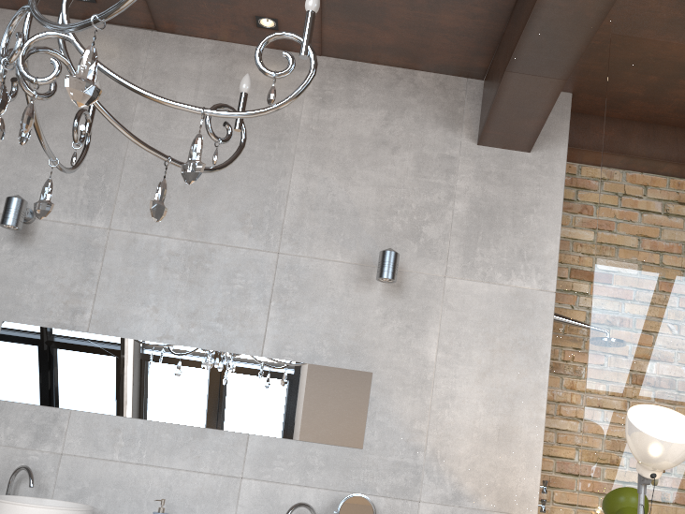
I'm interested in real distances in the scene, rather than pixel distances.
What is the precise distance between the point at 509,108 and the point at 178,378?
6.90ft

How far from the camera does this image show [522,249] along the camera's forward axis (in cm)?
430

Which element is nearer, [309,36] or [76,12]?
[309,36]

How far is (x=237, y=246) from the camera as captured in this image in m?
4.28

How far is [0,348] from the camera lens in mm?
4108

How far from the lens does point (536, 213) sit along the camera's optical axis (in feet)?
14.3

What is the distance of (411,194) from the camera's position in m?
4.37

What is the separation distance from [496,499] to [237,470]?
4.15ft

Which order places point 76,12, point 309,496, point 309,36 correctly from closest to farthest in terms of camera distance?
1. point 309,36
2. point 309,496
3. point 76,12

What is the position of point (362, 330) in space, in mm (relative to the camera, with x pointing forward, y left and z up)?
(4173, -102, -373)

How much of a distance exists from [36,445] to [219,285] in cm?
115

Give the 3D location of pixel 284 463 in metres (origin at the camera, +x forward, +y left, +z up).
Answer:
(4.00, 0.28, -1.00)

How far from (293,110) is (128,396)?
170cm

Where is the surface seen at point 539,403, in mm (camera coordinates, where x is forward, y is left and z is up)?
(4101, -986, -731)

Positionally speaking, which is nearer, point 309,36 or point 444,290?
point 309,36

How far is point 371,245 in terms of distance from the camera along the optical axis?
4.29 meters

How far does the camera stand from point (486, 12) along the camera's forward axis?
3.92 metres

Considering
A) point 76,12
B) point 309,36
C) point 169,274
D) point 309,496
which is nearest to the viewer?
point 309,36

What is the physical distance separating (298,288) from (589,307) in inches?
66.5

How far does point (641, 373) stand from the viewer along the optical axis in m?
3.51

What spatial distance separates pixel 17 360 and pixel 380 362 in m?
1.77

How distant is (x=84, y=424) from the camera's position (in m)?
4.03
